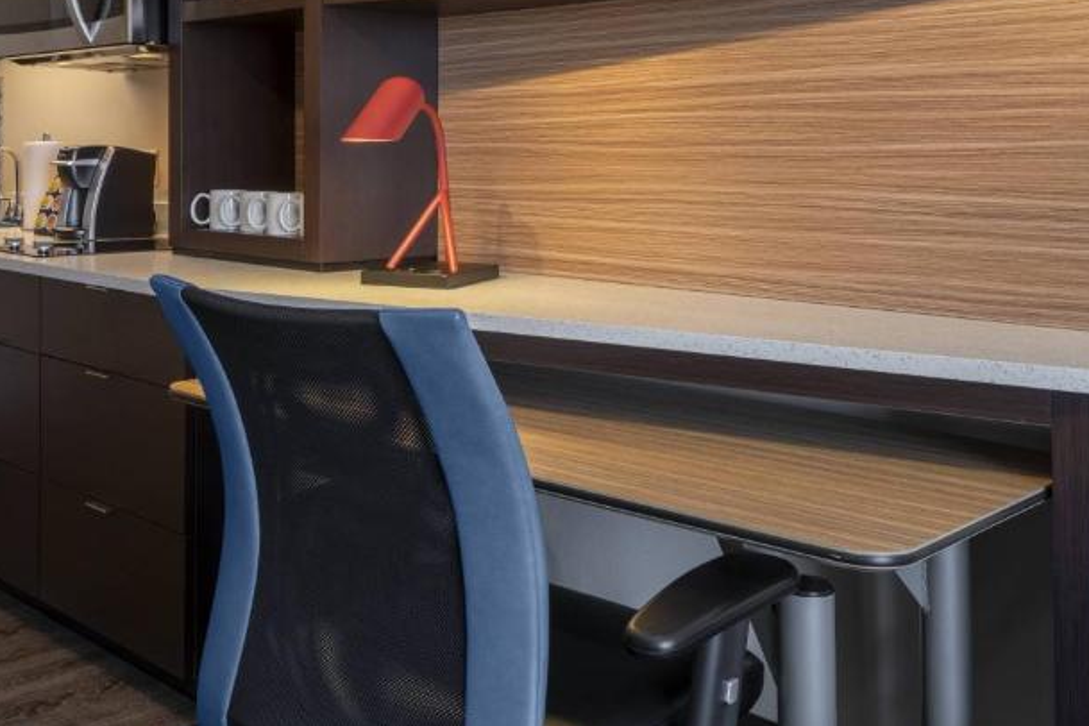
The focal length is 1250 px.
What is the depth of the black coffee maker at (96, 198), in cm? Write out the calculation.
Endpoints: (51, 197), (155, 197)
True size ≈ 27.5 cm
Size in pixels = 155 - 51 = 104 px
Distance = focal length · true size / size in pixels = 1250 · 27.5 / 104 = 330.5 cm
